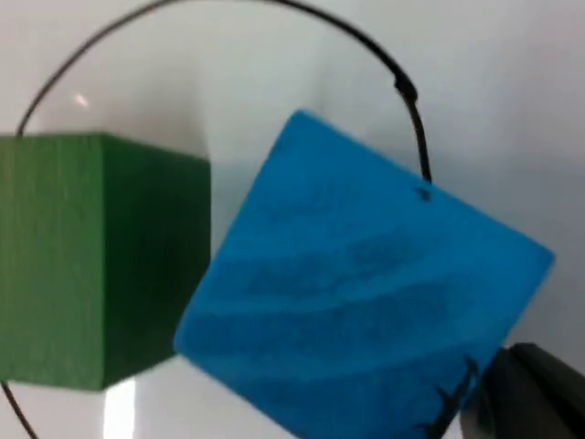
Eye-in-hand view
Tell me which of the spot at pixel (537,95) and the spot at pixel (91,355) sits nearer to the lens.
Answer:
spot at pixel (91,355)
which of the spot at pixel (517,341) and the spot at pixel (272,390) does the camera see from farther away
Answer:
spot at pixel (517,341)
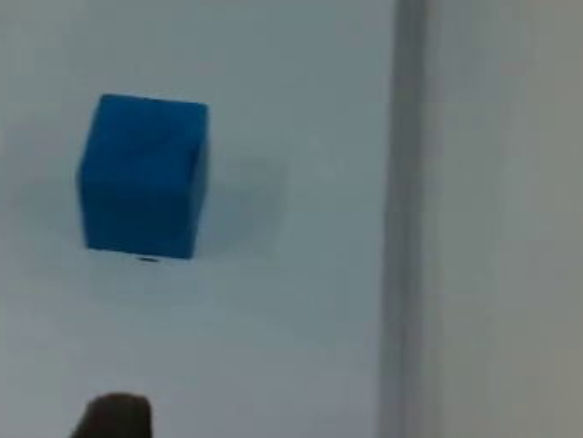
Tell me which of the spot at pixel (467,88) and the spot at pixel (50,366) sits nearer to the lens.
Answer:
spot at pixel (50,366)
